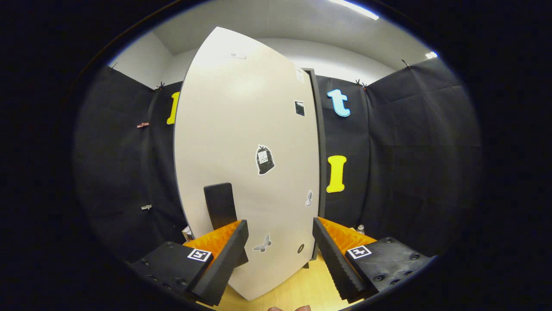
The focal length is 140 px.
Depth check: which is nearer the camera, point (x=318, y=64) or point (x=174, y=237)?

point (x=174, y=237)

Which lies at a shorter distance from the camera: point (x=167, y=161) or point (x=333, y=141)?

point (x=167, y=161)

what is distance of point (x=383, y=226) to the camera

0.746 m

